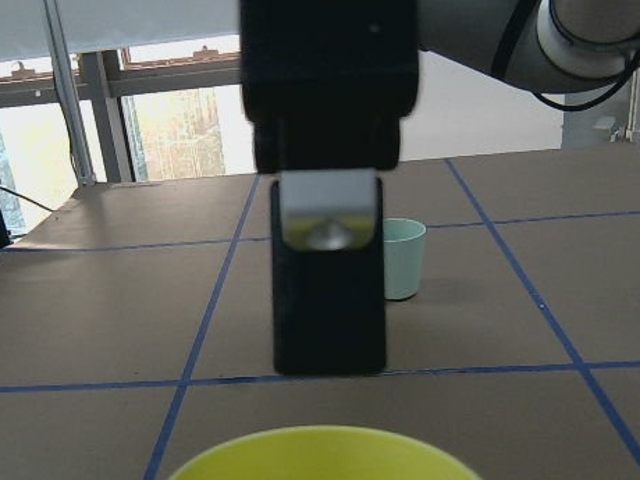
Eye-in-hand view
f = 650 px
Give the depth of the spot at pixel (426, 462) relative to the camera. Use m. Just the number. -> 0.225
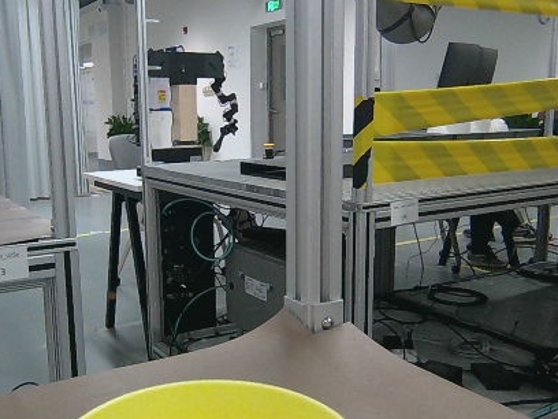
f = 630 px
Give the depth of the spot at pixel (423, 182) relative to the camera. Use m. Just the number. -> 1.573
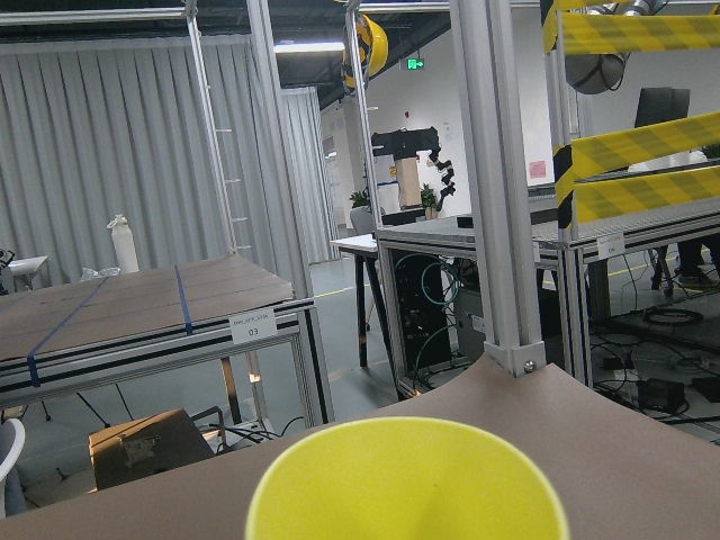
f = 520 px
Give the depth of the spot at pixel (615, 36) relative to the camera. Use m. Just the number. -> 1.185
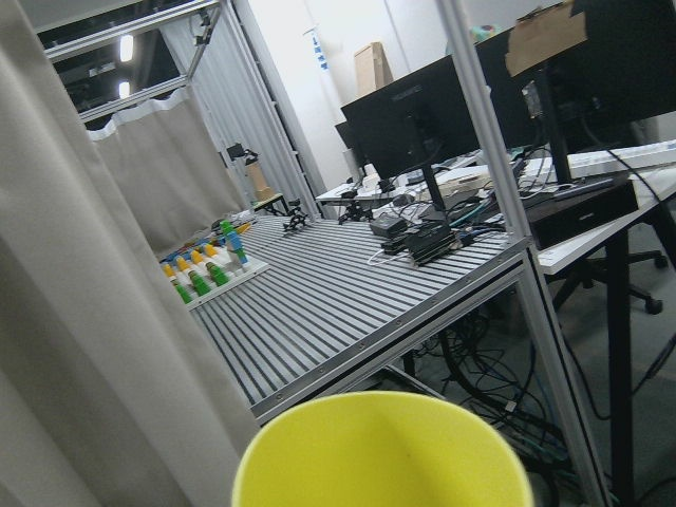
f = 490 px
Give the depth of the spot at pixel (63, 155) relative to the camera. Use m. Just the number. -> 0.663
